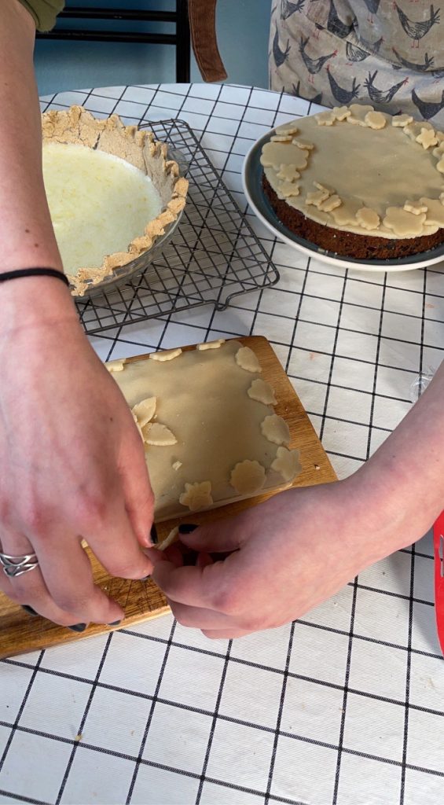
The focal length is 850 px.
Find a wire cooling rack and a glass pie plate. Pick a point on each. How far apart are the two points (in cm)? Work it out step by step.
Wire cooling rack: pixel (191, 250), depth ≈ 99.2 cm
Glass pie plate: pixel (142, 258), depth ≈ 89.1 cm
Gap in the image plane ≈ 5.3 cm
Depth gap = 99.2 - 89.1 = 10.1 cm
Distance = √(gap in the image plane² + depth gap²) = √(5.3² + 10.1²) = 11.4 cm
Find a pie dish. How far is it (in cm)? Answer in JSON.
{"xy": [106, 192], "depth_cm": 102.4}
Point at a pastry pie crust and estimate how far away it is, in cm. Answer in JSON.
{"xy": [133, 155], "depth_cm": 104.0}
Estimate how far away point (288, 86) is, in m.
1.257
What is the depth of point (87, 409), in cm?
59.1
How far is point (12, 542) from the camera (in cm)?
59.2
